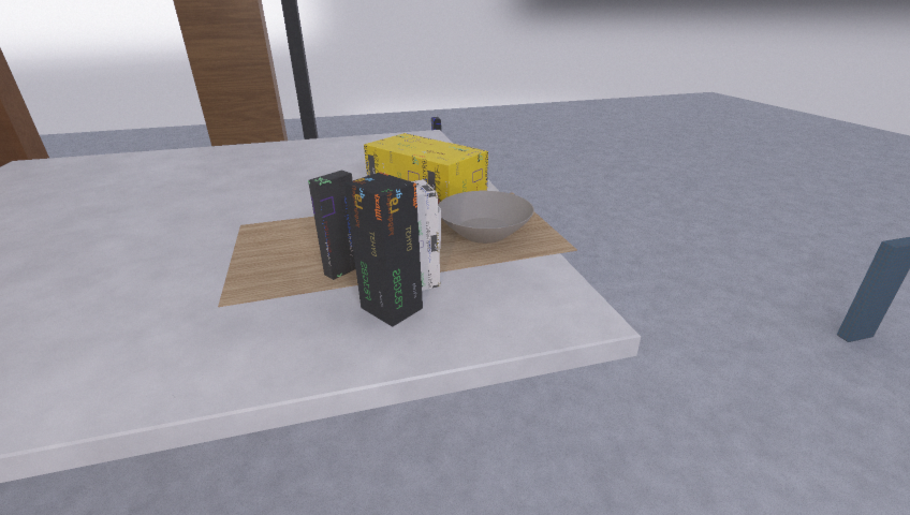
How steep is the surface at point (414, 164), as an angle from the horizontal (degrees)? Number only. 90
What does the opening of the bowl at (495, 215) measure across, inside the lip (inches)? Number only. 5
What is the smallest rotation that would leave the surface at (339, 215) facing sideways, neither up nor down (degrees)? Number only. 0
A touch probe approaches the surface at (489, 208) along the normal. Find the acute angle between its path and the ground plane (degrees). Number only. 45
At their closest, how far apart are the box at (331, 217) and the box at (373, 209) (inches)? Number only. 3
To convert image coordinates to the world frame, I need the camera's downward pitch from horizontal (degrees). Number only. 29
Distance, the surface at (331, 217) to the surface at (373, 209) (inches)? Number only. 5
